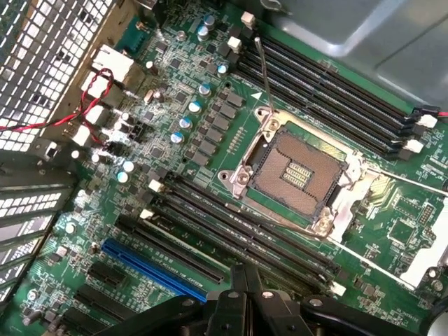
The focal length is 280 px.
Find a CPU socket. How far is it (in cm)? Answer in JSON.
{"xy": [294, 171], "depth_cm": 21.0}
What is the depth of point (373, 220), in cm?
21.0
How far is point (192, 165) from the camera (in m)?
0.211
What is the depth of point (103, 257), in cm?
21.1
